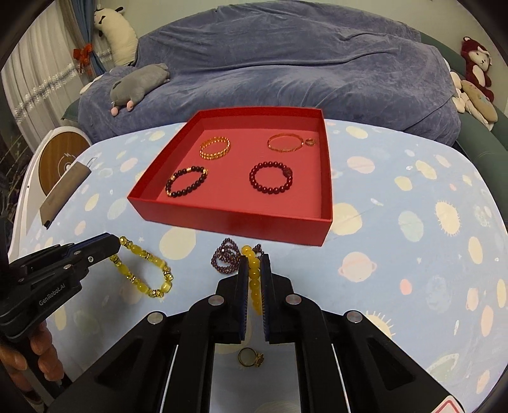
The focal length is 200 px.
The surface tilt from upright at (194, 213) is 1°.
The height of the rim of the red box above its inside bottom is 0.05m.
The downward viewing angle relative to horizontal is 51°.
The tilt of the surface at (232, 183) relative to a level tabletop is 1°.
